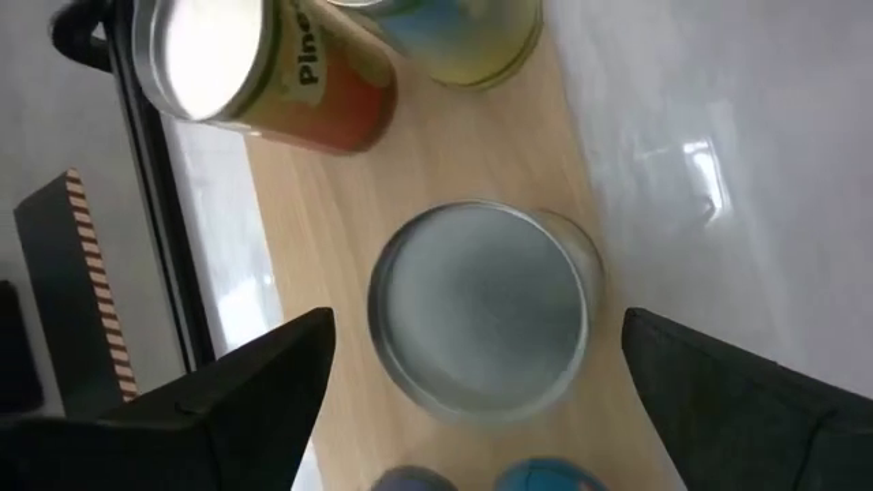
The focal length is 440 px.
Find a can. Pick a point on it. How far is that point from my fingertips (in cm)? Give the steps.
Where the fingertips would meet: pixel (481, 326), depth ≈ 11.0 cm
Can: pixel (480, 307), depth ≈ 13.1 cm
Ahead = object depth − fingertip depth = 13.1 − 11.0 = 2.1 cm
Right of the fingertips ≈ 0.2 cm
Down from the fingertips ≈ -0.2 cm
Straight-line distance = √(ahead² + right² + down²) = √(2.1² + 0.2² + (-0.2)²) = 2.1 cm
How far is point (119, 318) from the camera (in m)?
1.760
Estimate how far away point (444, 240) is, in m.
0.136
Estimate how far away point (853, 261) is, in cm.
20.6
